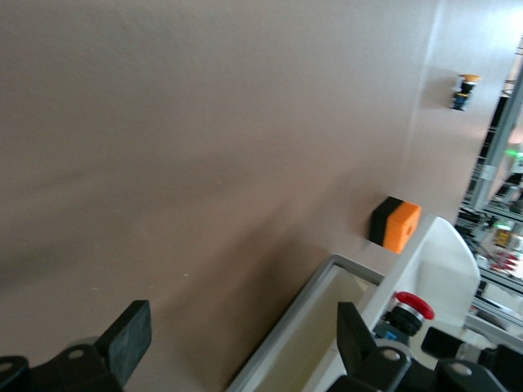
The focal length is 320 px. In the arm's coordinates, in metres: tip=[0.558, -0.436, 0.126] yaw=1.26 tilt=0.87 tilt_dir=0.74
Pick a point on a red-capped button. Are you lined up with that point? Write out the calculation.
Red-capped button: pixel (405, 297)
Spot straight below the gripper: (129, 226)
Offset right in the picture ≈ 0.187 m
Offset up in the picture ≈ -0.102 m
Picture right, in the arm's axes = (cos(yaw), sin(yaw)) = (cos(1.26), sin(1.26)) = (0.306, 0.952)
Picture up, in the arm's axes = (-sin(yaw), cos(yaw)) = (-0.952, 0.306)
Move = offset right × picture right + offset up × picture up = 0.187 × (0.306, 0.952) + (-0.102) × (-0.952, 0.306) = (0.154, 0.147) m
New position = tip + move = (0.558, -0.436) + (0.154, 0.147) = (0.712, -0.289) m
Length of the move = √(0.154² + 0.147²) = 0.213 m
Lined up (within 0.02 m)? 0.213 ≥ 0.02, so no
